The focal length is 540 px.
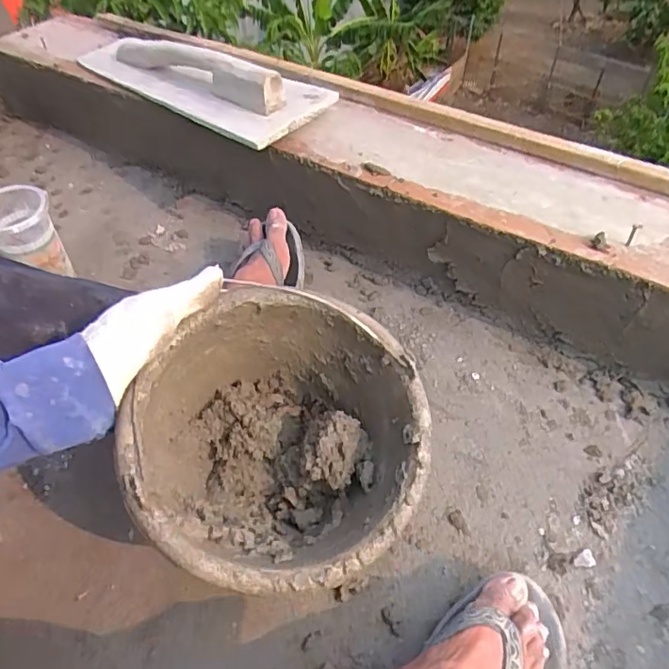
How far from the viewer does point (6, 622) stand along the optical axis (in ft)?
1.723

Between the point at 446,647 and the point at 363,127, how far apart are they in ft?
2.099

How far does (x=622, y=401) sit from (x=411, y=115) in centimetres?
47.3

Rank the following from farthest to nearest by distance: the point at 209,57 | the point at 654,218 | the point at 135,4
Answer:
the point at 135,4 → the point at 209,57 → the point at 654,218

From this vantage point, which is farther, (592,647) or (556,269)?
(556,269)

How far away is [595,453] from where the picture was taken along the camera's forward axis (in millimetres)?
609

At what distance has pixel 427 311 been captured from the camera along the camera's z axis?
74.3 centimetres

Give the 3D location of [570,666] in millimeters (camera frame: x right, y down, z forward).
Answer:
(212, 298, 485)

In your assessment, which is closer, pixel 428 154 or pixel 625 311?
pixel 625 311

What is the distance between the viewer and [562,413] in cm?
64.2

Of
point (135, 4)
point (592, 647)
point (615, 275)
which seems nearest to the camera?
point (592, 647)

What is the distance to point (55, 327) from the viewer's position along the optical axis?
504 millimetres

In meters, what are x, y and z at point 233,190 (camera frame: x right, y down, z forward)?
(-0.160, -0.227, 0.850)

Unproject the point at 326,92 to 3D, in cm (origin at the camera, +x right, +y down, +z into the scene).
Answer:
(-1.1, -34.4, 76.8)

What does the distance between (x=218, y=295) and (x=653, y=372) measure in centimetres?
51.5

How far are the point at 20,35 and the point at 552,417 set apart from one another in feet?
3.390

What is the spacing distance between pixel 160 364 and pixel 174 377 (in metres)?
0.032

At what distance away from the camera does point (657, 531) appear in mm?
553

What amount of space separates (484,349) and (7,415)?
537 millimetres

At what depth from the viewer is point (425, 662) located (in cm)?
42.3

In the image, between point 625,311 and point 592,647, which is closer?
point 592,647

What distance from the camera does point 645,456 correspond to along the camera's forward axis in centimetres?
60.4

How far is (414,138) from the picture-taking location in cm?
77.1
